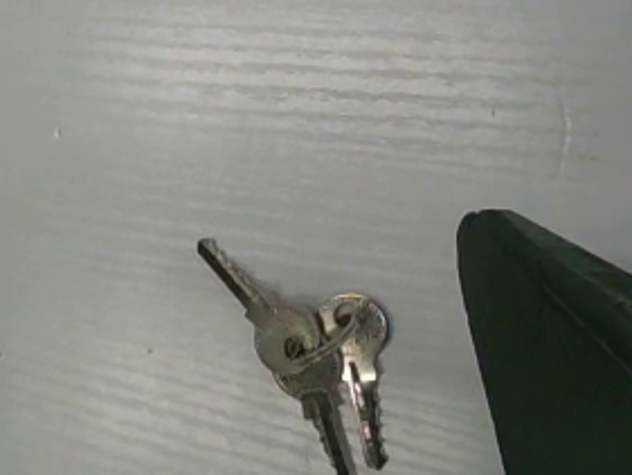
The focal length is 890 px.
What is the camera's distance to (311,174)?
0.233 m

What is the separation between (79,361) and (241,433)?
51 millimetres

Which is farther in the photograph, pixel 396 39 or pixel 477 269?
pixel 396 39

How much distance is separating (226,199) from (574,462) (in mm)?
142

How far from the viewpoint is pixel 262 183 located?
0.776ft

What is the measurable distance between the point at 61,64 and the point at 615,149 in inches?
5.96

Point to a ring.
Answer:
(316,354)

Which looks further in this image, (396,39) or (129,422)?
(129,422)

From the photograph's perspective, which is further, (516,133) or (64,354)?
(64,354)

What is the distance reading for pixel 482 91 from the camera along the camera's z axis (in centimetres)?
22.2

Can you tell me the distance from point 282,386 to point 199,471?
0.111 ft

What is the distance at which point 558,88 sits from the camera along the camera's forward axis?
21.8 centimetres

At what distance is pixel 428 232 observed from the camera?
0.227 metres

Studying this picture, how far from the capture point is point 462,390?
0.227 metres

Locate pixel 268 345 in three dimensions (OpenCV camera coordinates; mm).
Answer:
(-13, 27, 235)

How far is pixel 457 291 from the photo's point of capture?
226mm

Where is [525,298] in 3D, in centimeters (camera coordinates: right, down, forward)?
(2.8, 0.8, 12.6)

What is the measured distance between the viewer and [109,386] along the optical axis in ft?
0.819
